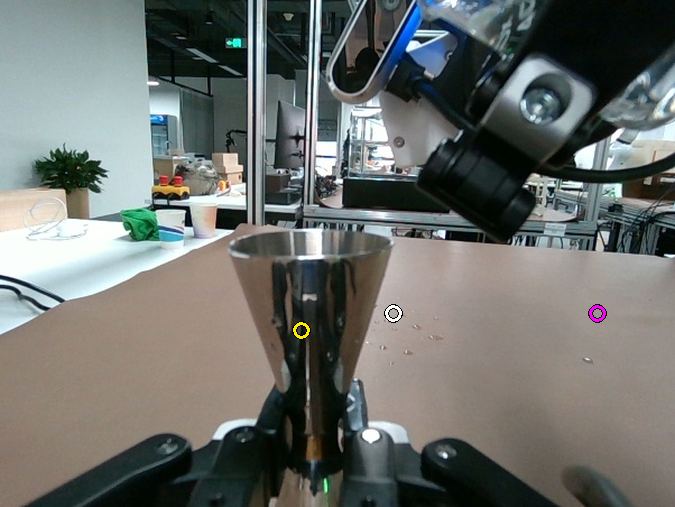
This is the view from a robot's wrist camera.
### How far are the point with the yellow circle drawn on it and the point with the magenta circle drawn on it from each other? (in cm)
~68.5 centimeters

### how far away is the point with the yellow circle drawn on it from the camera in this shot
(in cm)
~11.1 centimeters

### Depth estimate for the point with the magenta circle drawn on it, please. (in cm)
~65.6 centimeters

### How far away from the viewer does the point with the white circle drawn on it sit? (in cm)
~62.9 centimeters

